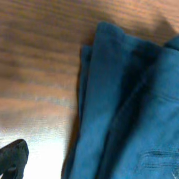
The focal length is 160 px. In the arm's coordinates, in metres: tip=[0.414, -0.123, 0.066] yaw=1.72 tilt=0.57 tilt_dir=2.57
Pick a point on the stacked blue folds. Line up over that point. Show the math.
Stacked blue folds: at (157, 99)
Where the gripper would land: (74, 120)
Error right in the picture: about 0.093 m
Error up in the picture: about 0.020 m
Picture right, in the arm's axes = (cos(yaw), sin(yaw)) = (cos(1.72), sin(1.72)) = (-0.149, 0.989)
Picture up, in the arm's axes = (-sin(yaw), cos(yaw)) = (-0.989, -0.149)
Move = error right * picture right + error up * picture up = 0.093 * (-0.149, 0.989) + 0.020 * (-0.989, -0.149) = (-0.034, 0.089) m
New position = tip + move = (0.414, -0.123) + (-0.034, 0.089) = (0.380, -0.034) m
Length of the move = sqrt((-0.034)^2 + 0.089^2) = 0.095 m
Lined up before moving (within 0.02 m)? 0.095 >= 0.02, so no
